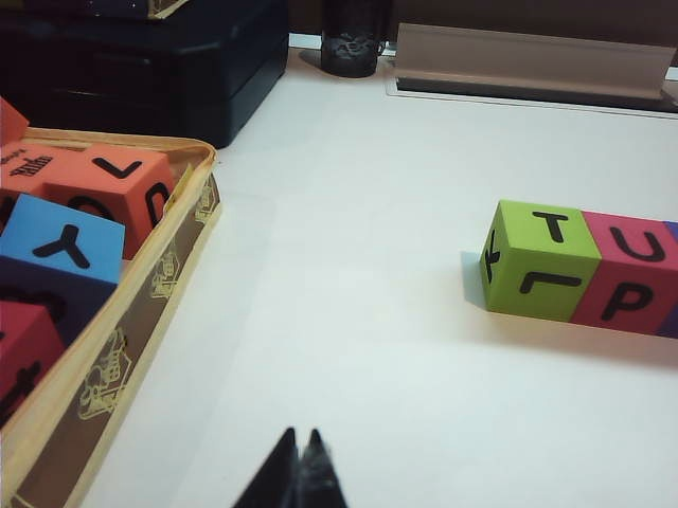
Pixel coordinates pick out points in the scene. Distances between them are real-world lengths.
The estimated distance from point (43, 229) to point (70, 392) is 8.8 cm.
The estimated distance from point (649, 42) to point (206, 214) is 65.6 cm.
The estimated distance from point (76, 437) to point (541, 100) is 60.0 cm.
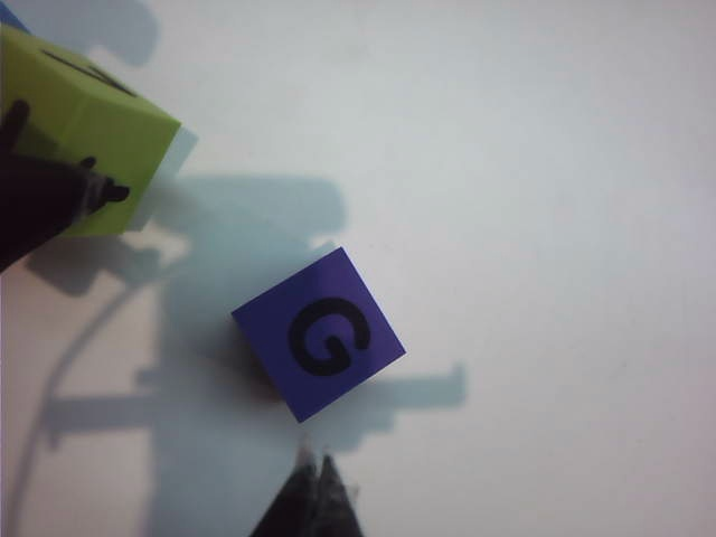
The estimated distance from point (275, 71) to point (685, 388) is 27.9 cm.
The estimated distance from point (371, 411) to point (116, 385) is 11.8 cm.
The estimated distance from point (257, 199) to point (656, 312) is 22.5 cm.
